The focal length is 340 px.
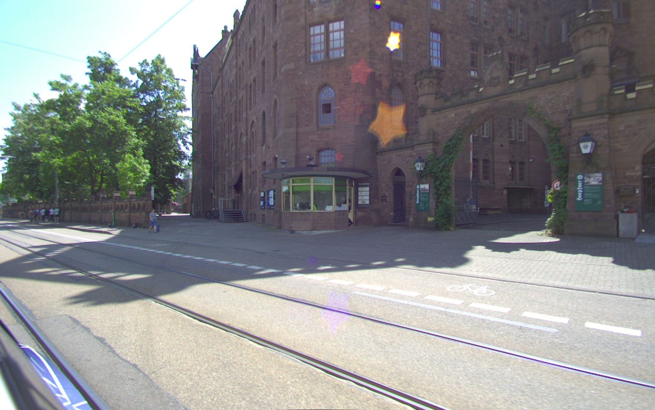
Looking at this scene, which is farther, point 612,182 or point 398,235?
point 398,235

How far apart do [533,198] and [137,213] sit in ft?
99.0

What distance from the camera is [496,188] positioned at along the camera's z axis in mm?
23936

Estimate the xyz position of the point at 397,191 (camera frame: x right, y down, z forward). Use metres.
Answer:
(4.32, -0.71, 19.46)

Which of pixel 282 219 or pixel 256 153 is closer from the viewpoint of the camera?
pixel 282 219

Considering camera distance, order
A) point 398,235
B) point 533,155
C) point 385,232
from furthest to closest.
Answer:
point 533,155, point 385,232, point 398,235

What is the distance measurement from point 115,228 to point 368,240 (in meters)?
23.3

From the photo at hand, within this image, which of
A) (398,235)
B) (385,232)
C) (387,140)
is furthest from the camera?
(387,140)

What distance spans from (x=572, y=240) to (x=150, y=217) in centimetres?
2277

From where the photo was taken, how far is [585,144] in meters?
11.4

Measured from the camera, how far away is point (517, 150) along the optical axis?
82.6 feet

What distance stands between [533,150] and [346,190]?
666 inches

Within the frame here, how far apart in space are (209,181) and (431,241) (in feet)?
156

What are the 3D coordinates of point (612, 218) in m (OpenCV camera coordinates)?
(9.47, 0.47, 11.10)

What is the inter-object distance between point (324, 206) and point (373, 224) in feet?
9.69

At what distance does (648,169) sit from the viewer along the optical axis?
11153 mm

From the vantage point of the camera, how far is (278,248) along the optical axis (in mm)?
13047

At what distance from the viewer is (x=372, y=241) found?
13.7 metres

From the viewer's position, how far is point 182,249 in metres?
13.7

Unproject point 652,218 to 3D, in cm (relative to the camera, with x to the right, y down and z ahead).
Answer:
(1073, 45, 1106)

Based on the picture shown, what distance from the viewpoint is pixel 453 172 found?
1595cm

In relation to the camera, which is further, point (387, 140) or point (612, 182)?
point (387, 140)

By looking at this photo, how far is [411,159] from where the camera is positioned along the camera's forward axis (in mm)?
17419
